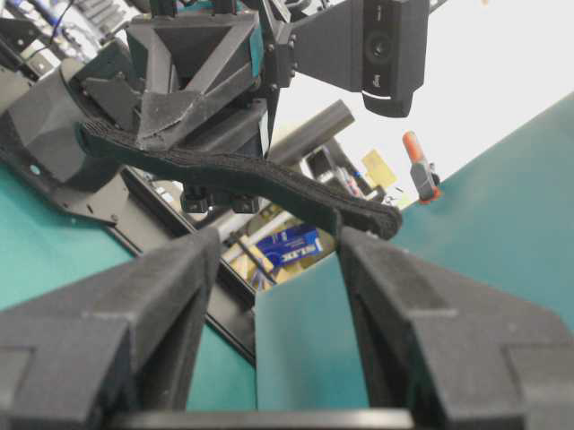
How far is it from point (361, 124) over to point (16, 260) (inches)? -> approximately 125.7 inches
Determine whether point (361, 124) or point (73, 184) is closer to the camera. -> point (73, 184)
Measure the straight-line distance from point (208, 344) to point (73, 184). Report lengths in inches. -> approximately 9.6 inches
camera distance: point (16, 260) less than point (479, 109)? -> yes
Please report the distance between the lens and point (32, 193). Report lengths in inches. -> approximately 22.8 inches
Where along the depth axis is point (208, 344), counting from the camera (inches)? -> approximately 27.4 inches
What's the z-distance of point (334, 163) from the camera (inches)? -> approximately 125.4 inches
